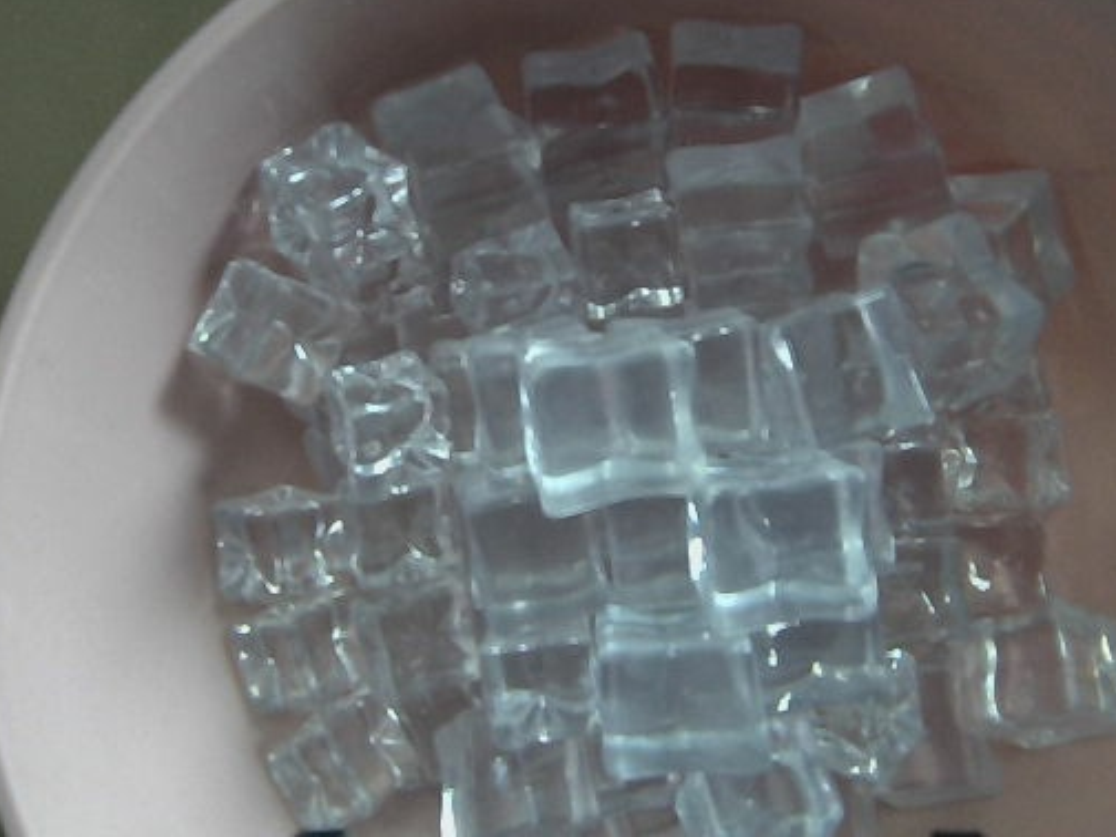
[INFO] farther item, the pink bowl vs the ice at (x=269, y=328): The ice.
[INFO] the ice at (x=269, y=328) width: 23 millimeters.
